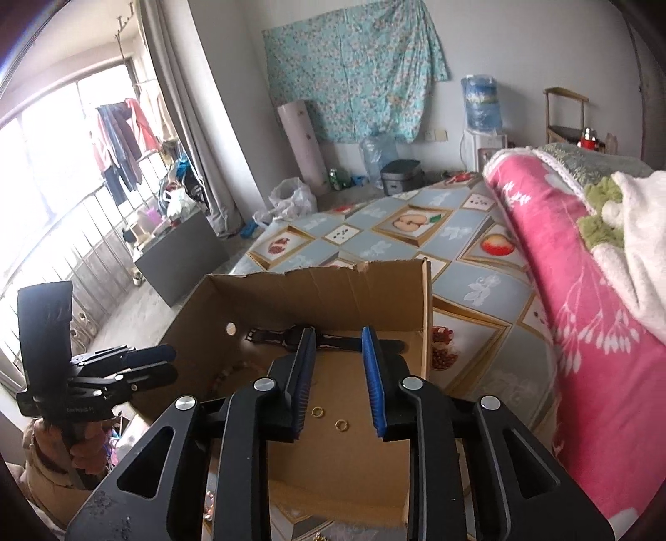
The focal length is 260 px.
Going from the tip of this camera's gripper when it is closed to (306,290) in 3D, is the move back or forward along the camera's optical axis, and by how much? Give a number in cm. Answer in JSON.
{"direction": "forward", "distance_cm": 16.4}

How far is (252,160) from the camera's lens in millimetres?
1504

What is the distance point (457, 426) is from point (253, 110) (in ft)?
6.247

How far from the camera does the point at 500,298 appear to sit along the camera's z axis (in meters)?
0.289

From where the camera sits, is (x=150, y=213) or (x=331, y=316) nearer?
(x=331, y=316)

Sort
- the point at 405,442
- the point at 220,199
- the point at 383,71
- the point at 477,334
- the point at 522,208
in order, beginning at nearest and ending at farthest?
the point at 405,442 → the point at 477,334 → the point at 522,208 → the point at 383,71 → the point at 220,199

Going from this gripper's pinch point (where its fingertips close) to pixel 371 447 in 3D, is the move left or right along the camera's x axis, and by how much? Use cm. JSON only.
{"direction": "right", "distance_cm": 3.0}

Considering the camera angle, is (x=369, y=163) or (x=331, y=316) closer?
(x=331, y=316)

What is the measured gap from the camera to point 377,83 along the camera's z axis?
1.356 m

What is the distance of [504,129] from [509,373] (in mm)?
1729

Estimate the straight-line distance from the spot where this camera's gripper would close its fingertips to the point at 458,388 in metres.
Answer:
0.173

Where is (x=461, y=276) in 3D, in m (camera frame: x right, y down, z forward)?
(0.172, 0.004, 0.334)

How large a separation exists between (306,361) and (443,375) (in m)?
0.205

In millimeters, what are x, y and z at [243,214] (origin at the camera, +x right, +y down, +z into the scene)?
(-700, -426, 1753)

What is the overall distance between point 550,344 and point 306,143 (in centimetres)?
178.1

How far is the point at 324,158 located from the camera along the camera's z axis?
1849mm

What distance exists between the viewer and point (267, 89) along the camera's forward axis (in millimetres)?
1498

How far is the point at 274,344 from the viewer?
339 mm

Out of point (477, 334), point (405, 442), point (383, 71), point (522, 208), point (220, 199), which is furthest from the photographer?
point (220, 199)

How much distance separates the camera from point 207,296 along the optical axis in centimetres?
32.7

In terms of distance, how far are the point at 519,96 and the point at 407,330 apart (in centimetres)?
178.2

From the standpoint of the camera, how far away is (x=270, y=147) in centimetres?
162.7

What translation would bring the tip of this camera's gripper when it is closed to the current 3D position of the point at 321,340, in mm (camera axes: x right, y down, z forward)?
(-23, 48, 190)

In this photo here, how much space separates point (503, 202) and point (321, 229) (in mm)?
417

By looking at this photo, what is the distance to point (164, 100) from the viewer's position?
1069 mm

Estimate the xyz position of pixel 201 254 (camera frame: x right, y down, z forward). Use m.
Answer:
(-0.832, -0.112, 1.397)

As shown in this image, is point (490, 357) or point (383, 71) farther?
point (383, 71)
